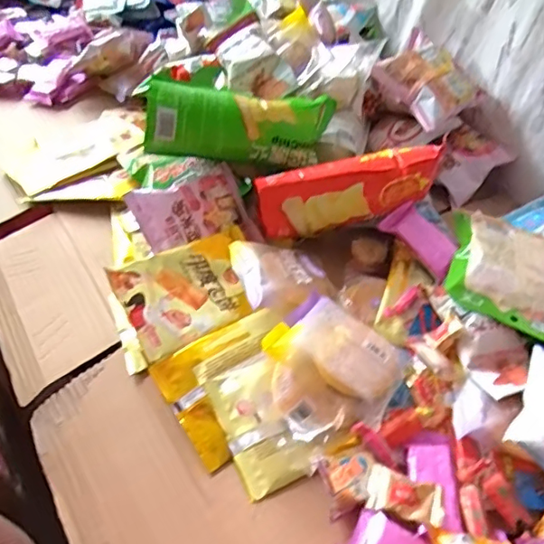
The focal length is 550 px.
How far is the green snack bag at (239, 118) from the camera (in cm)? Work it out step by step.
Edges: (146, 113), (325, 130)
Physical size ≈ 19.8 cm
Apparent size = sqrt((325 - 146)^2 + (130 - 113)^2) = 180 px
Depth = focal length * physical size / apparent size = 550 * 19.8 / 180 = 60.5 cm
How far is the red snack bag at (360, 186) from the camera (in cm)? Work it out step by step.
Edges: (258, 212), (437, 173)
Physical size ≈ 19.5 cm
Apparent size = sqrt((437 - 258)^2 + (212 - 173)^2) = 183 px
Depth = focal length * physical size / apparent size = 550 * 19.5 / 183 = 58.6 cm
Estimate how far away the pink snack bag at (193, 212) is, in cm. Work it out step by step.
Edges: (143, 236), (240, 193)
Physical size ≈ 11.5 cm
Apparent size = sqrt((240 - 143)^2 + (236 - 193)^2) = 106 px
Depth = focal length * physical size / apparent size = 550 * 11.5 / 106 = 59.7 cm
